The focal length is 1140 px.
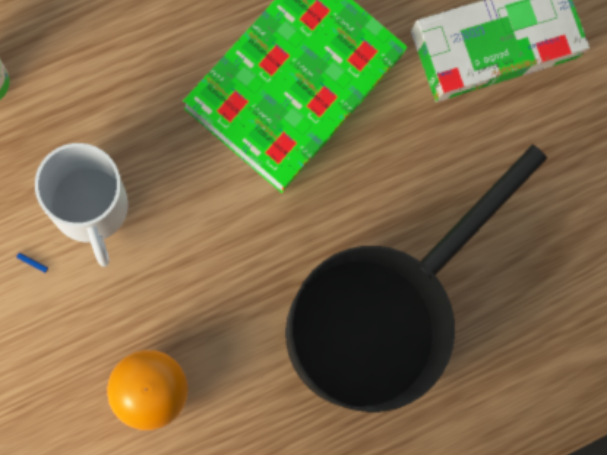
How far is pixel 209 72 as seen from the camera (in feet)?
4.060

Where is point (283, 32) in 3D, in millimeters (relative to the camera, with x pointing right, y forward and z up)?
(-22, 1251, 212)

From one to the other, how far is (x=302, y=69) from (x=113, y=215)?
0.265 m

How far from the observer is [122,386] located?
114.5 centimetres

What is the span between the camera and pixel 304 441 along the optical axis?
1222 mm

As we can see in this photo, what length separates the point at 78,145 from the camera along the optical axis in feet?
3.718

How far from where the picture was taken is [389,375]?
123.7 cm

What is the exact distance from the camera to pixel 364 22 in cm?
126.1

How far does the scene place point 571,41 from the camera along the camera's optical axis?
1274mm

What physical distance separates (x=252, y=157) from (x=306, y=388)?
257 millimetres

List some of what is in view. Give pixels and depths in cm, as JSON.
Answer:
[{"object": "book", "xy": [294, 78], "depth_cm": 124.5}, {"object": "mug", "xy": [82, 195], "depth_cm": 123.7}]

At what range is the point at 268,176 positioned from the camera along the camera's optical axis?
1.248 m

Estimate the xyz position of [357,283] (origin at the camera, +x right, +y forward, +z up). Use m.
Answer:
(0.059, 1.249, -0.061)
